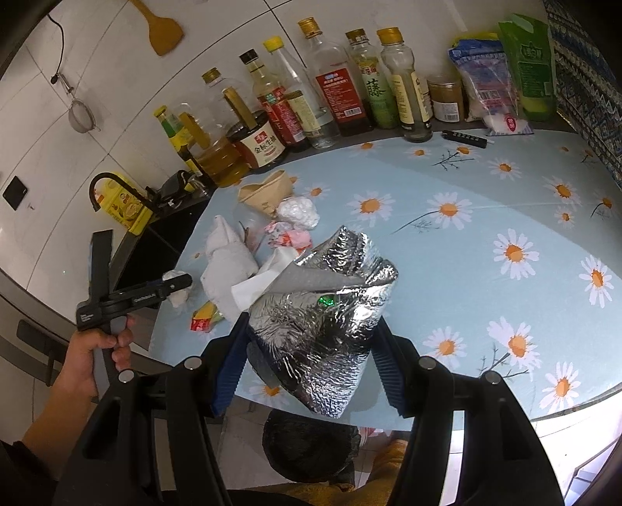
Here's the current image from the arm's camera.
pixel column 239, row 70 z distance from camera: 38 centimetres.
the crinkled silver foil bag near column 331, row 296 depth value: 11 centimetres.
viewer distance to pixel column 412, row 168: 31 centimetres.
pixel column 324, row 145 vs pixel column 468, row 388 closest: Pixel column 468, row 388.
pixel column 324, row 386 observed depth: 10 centimetres.
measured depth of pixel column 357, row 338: 10 centimetres.
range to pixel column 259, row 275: 24 centimetres.
